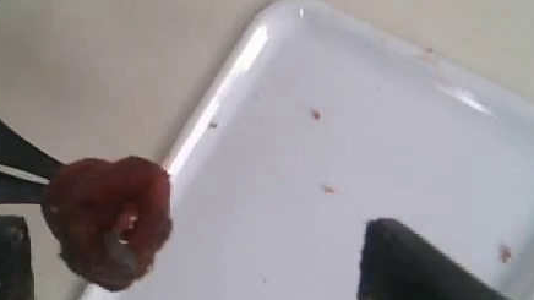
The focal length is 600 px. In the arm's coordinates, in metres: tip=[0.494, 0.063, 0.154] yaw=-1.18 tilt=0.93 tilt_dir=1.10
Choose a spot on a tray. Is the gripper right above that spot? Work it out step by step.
Tray: pixel (332, 125)
Where the gripper would land: (462, 271)
Error right in the picture ~ -0.054 m
Error up in the picture ~ 0.069 m
Picture right, in the arm's axes = (cos(yaw), sin(yaw)) = (cos(-1.18), sin(-1.18)) = (0.381, -0.925)
Picture up, in the arm's axes = (-sin(yaw), cos(yaw)) = (0.925, 0.381)
Move = error right * picture right + error up * picture up = -0.054 * (0.381, -0.925) + 0.069 * (0.925, 0.381) = (0.043, 0.076) m
Target = tip + move = (0.494, 0.063) + (0.043, 0.076) = (0.537, 0.139) m
Distance to move = sqrt(0.043**2 + 0.076**2) = 0.087 m
Lined up (within 0.02 m)? 0.087 >= 0.02, so no
